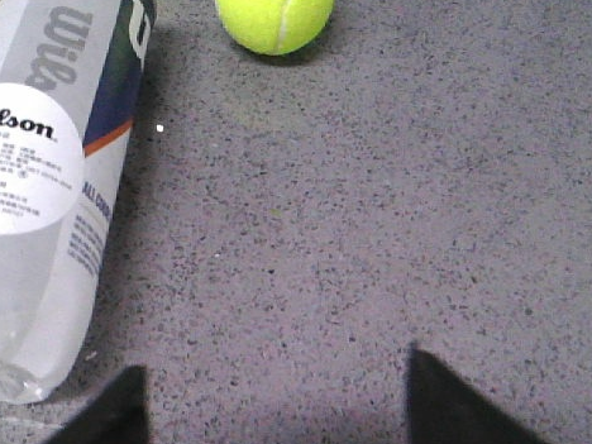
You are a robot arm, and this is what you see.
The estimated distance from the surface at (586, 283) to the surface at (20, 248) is twenty-five centimetres.
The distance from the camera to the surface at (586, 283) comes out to thirty-one centimetres.
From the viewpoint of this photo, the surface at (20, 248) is twenty-one centimetres away.
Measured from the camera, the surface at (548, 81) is thirty-eight centimetres away.
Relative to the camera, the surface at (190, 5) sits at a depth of thirty-nine centimetres.
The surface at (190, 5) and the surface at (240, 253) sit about eighteen centimetres from each other.
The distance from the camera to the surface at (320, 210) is thirty-one centimetres.
